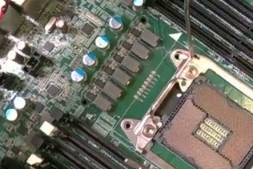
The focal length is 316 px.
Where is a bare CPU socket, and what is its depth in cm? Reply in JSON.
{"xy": [215, 130], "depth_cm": 20.8}
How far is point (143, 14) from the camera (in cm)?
20.8
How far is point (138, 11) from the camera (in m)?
0.207
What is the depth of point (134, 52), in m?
0.201
